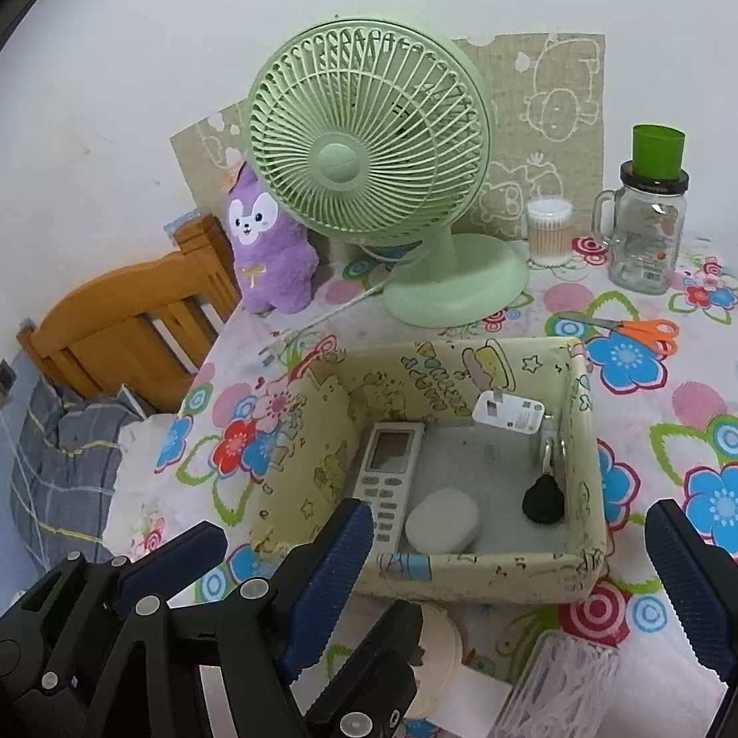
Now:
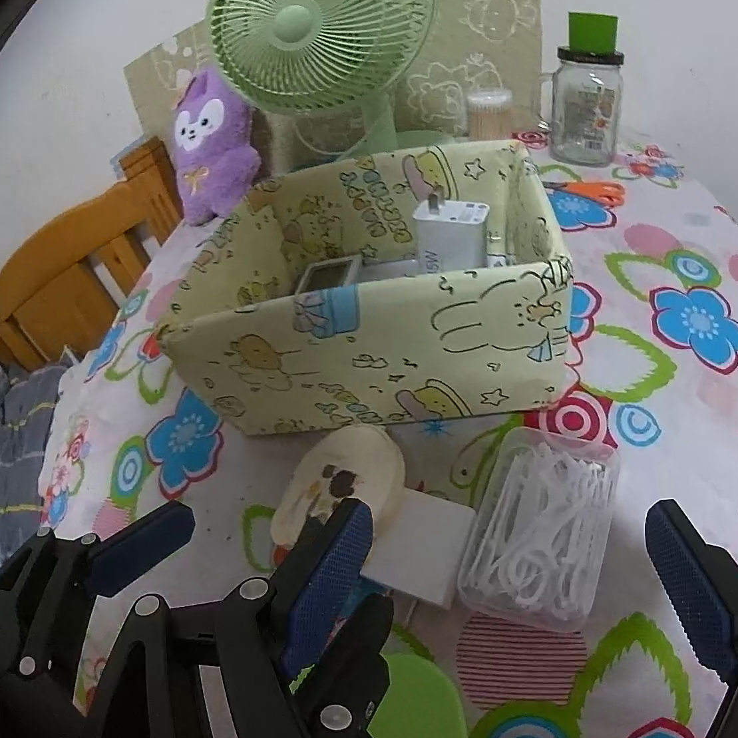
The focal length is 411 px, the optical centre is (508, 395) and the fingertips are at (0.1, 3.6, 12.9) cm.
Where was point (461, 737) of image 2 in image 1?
out of view
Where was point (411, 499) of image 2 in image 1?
[465, 673]
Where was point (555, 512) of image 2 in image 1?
[570, 691]
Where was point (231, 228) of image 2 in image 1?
[300, 413]
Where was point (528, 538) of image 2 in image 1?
[547, 710]
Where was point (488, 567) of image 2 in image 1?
[517, 725]
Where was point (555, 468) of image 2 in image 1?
[576, 656]
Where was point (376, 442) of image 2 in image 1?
[440, 628]
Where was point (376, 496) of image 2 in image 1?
[438, 674]
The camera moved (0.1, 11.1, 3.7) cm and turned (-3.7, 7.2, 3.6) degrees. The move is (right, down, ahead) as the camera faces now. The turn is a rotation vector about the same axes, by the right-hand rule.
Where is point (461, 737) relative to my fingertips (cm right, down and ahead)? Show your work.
Same point in image 1: out of view, so can't triangulate
Estimated depth ≈ 12.9 cm
Right of the camera ≈ -2.0 cm
Down from the camera ≈ 14.5 cm
Offset = (right, down, depth) - fingertips = (-2.0, 14.5, 12.9) - (0.1, 3.6, 12.9) = (-2.1, 10.9, 0.0) cm
Between the fingers? no
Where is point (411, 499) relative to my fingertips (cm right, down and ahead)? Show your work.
Same point in image 1: (465, 673)
Lens distortion: too large to triangulate
Estimated depth ≈ 17.5 cm
Right of the camera ≈ -4.3 cm
Down from the camera ≈ 4.6 cm
Offset = (right, down, depth) - fingertips = (-4.3, 4.6, 17.5) - (0.1, 3.6, 12.9) = (-4.4, 1.0, 4.6) cm
Between the fingers? no
